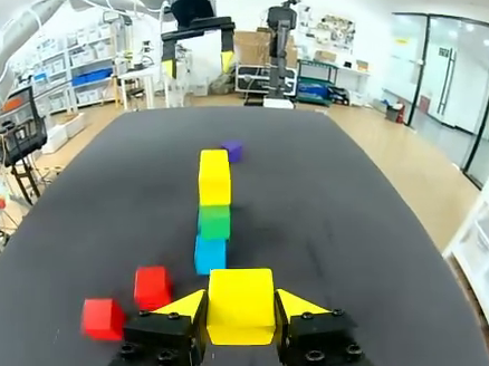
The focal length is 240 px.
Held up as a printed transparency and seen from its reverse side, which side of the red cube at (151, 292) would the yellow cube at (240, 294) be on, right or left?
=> Left
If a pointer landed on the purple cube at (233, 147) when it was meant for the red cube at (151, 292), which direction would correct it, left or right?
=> Left
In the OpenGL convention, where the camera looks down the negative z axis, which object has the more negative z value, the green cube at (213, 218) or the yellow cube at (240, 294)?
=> The green cube
